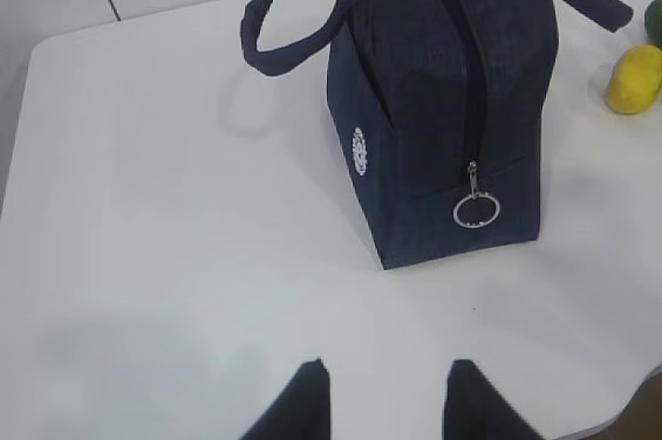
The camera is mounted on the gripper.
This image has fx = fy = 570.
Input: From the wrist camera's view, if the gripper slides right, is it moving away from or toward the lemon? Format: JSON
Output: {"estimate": "toward"}
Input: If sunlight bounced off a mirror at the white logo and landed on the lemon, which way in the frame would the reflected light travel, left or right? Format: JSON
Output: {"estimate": "right"}
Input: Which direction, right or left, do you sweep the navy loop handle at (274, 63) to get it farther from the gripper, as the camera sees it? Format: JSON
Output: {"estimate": "left"}
